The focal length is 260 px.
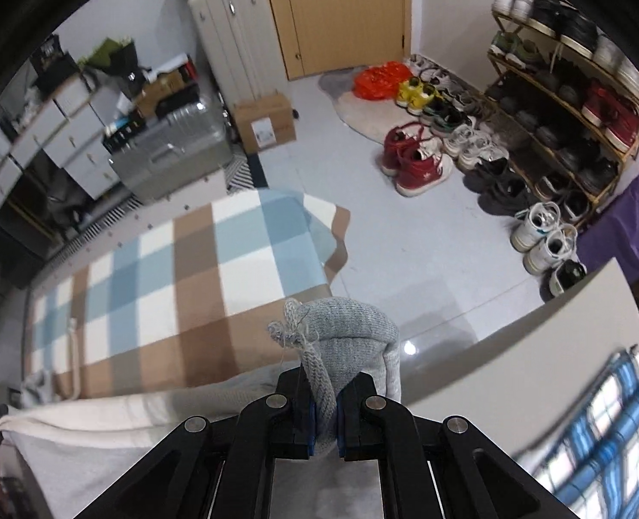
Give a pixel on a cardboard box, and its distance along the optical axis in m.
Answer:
(267, 123), 0.890 m

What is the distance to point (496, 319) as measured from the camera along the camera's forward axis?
560mm

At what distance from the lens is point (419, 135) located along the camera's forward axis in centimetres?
72.7

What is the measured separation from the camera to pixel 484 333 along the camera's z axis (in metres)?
0.549

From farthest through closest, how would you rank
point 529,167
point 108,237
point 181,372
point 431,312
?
point 108,237
point 529,167
point 431,312
point 181,372

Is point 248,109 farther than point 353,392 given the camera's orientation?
Yes

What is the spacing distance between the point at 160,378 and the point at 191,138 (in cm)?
83.7

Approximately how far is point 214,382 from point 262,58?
3.393ft

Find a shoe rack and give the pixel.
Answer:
(567, 93)

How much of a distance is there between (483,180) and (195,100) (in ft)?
3.230

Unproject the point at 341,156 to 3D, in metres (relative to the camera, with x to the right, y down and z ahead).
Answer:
(0.076, -0.371, 0.903)

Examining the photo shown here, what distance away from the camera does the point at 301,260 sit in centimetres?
26.1

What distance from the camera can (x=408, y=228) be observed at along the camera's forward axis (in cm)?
72.1

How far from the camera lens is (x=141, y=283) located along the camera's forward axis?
0.909 feet

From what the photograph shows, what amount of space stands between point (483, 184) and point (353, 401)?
875 mm

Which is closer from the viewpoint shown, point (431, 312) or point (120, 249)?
point (120, 249)

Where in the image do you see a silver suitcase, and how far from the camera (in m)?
(173,153), 0.796 m

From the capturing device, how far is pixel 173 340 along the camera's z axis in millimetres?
237

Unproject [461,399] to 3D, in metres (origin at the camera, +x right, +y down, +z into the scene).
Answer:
(0.099, 0.096, 0.145)

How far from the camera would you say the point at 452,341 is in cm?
55.6

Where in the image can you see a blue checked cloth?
(606, 433)

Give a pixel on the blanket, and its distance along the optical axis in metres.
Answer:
[181,282], 0.268 metres
